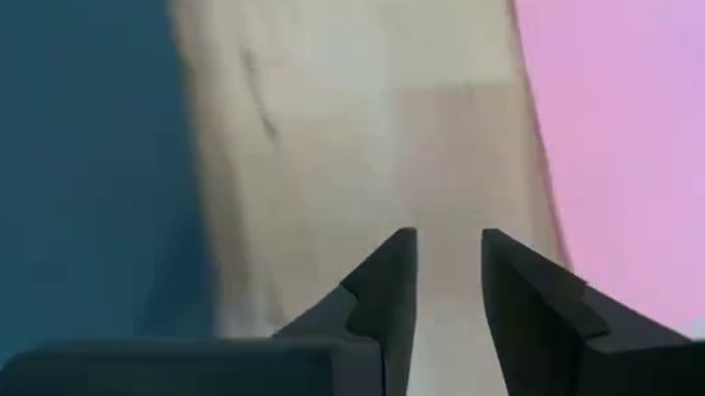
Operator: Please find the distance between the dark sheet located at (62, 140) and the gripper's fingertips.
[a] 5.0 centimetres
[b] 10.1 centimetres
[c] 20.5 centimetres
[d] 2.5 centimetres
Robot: [b]
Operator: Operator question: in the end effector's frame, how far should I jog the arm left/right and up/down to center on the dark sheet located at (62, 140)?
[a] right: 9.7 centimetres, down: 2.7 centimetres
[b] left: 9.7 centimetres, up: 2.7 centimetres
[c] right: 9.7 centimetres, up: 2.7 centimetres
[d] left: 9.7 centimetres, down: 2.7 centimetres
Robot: [b]
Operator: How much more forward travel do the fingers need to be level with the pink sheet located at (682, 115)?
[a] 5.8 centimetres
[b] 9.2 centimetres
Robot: [a]
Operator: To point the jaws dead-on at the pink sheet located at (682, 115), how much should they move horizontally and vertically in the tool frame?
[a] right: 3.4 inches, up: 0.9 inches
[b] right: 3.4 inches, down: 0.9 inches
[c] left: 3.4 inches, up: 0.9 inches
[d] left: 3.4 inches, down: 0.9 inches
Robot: [a]
